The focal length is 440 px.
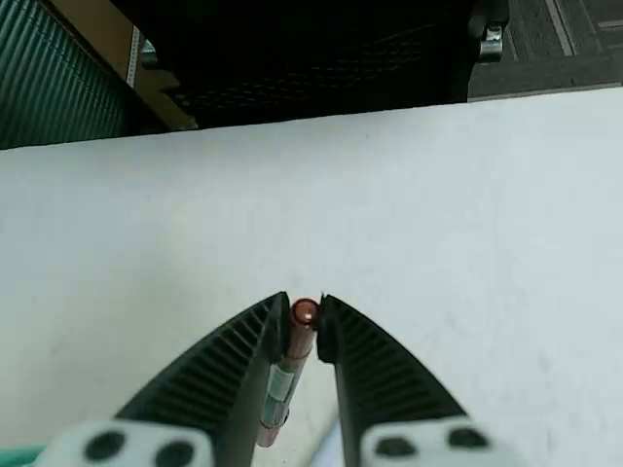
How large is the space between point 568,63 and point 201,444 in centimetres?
150.6

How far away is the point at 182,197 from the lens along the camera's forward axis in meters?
0.419

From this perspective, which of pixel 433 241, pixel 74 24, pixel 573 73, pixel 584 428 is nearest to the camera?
pixel 584 428

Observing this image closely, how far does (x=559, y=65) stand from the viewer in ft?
4.199

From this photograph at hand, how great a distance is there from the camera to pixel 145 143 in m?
0.451

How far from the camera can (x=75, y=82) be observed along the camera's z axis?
3.400ft

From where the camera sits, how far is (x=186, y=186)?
0.424 meters

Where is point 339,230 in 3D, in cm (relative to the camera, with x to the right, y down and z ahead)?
(1.5, -0.3, 38.2)

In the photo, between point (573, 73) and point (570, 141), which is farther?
point (573, 73)

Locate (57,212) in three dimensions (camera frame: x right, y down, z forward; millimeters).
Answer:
(-259, -21, 434)

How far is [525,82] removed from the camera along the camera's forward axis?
127.3 cm

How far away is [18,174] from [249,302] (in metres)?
0.297

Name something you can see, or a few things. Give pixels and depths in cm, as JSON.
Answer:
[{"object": "red pen", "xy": [293, 351], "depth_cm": 14.4}]

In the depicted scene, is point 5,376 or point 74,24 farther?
point 74,24

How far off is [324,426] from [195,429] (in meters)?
0.263

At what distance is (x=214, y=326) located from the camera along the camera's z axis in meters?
0.365

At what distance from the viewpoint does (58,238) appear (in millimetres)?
421

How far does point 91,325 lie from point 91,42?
863mm
